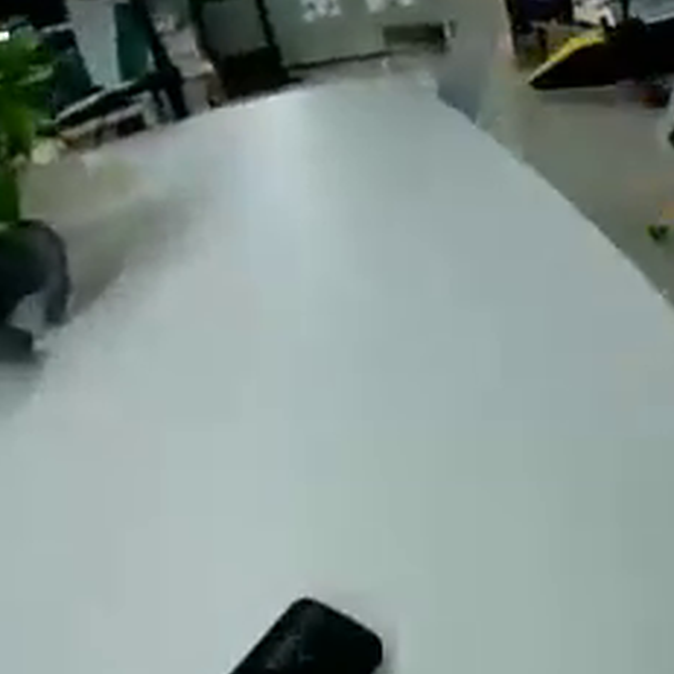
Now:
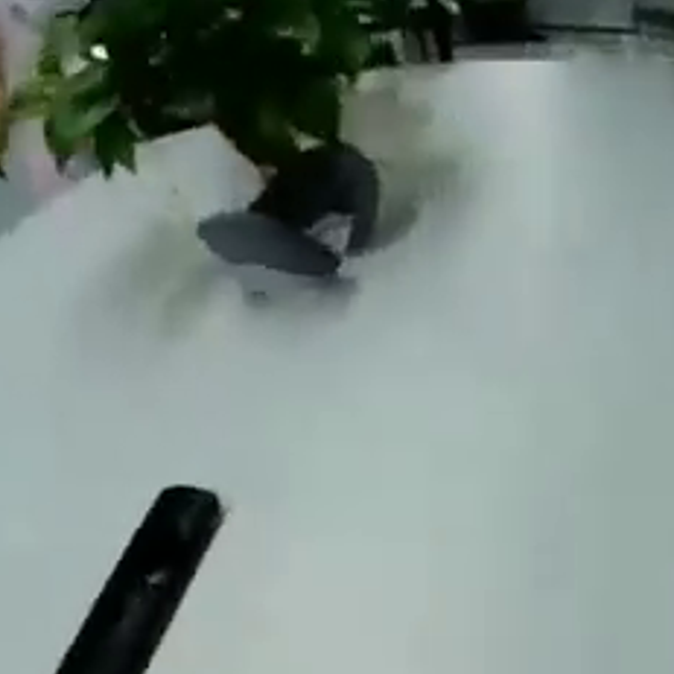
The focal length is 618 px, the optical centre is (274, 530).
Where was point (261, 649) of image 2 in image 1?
out of view
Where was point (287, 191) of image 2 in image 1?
out of view
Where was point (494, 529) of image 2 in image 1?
[182, 571]
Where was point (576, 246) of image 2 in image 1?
[278, 258]
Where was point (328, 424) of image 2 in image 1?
[20, 506]
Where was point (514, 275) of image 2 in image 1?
[211, 304]
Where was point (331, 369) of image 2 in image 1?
[26, 449]
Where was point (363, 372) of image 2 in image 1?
[55, 443]
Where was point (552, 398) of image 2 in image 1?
[243, 415]
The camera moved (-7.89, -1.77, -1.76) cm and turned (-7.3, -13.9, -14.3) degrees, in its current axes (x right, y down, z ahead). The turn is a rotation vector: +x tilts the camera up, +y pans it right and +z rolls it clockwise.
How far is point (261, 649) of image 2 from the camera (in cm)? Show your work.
In image 1: out of view, so can't triangulate
Depth by eye ≈ 27.2 cm
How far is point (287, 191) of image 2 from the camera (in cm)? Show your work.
In image 1: out of view, so can't triangulate
Depth by eye ≈ 48.1 cm
